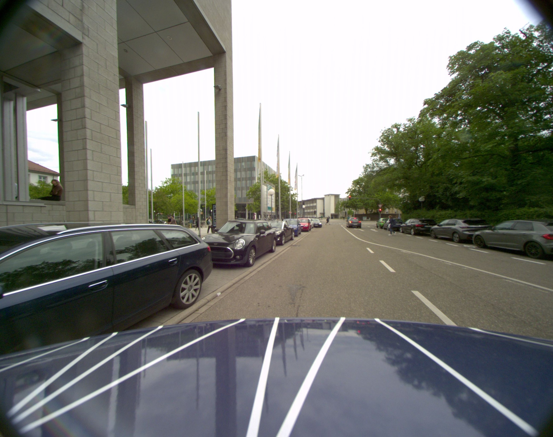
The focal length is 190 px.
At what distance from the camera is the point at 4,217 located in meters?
4.43

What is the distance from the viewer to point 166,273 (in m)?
2.85

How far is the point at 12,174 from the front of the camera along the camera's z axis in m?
4.96

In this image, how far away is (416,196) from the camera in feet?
91.1

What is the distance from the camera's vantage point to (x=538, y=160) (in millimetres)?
15567

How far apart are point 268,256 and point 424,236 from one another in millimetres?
14979

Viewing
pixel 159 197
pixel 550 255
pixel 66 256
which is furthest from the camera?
pixel 159 197

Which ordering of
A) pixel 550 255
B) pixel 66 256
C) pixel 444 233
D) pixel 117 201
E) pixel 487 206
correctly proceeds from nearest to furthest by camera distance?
pixel 66 256, pixel 117 201, pixel 550 255, pixel 444 233, pixel 487 206

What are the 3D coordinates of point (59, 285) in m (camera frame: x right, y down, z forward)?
(-2.51, 0.74, 2.23)

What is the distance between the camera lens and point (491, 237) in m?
8.88

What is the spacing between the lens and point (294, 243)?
12.6m

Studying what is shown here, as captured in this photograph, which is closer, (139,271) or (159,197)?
(139,271)

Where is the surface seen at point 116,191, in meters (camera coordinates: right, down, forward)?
(-3.54, -0.65, 4.27)

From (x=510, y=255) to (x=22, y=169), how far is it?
17161mm

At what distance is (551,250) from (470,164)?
15902mm

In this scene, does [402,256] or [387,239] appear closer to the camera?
[402,256]

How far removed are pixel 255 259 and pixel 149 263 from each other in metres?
3.70

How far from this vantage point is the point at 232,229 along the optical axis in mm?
7938

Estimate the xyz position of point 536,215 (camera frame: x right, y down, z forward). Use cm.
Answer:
(1317, -25, 988)

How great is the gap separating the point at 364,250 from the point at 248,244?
6447 mm

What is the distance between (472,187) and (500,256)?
6.84 metres

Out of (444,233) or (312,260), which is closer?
(312,260)

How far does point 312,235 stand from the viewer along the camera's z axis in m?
18.4
